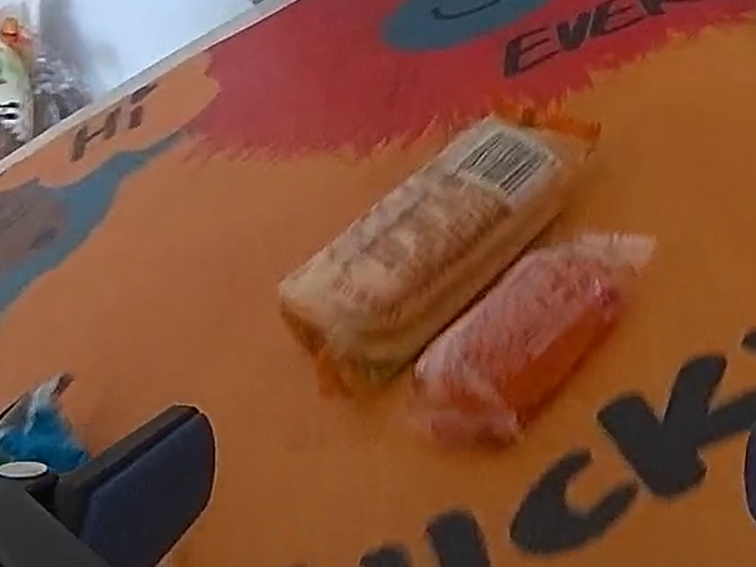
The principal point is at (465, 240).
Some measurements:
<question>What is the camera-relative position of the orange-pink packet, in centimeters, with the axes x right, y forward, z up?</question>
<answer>(1.2, 21.8, -3.2)</answer>
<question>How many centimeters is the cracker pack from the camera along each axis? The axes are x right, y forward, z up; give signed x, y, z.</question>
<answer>(-0.8, 25.1, -1.0)</answer>
